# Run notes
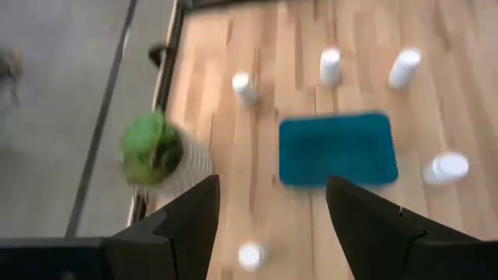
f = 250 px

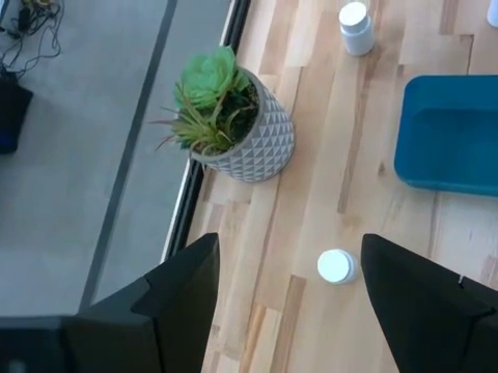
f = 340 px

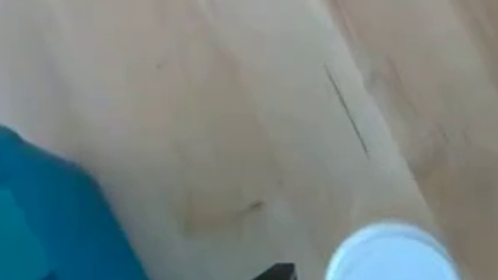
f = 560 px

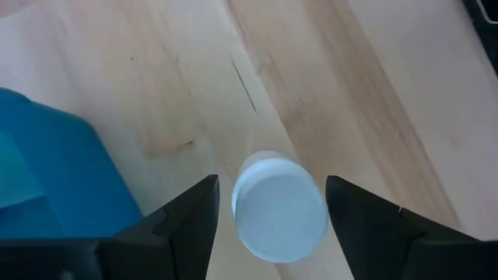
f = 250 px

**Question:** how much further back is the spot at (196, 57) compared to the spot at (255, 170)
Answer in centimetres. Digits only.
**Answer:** 5.8

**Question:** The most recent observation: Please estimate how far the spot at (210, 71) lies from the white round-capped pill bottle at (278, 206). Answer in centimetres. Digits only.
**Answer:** 10.5

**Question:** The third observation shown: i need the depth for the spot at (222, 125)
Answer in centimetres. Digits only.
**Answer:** 22.7

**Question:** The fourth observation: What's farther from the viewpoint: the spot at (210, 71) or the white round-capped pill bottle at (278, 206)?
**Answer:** spot at (210, 71)

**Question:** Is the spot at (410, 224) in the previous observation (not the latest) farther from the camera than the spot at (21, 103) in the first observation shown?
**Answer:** no

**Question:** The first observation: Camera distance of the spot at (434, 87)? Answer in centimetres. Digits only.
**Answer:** 48.3

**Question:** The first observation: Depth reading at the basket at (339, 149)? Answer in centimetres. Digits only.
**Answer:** 48.7

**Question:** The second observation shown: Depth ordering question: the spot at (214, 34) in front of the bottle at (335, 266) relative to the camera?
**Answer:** no

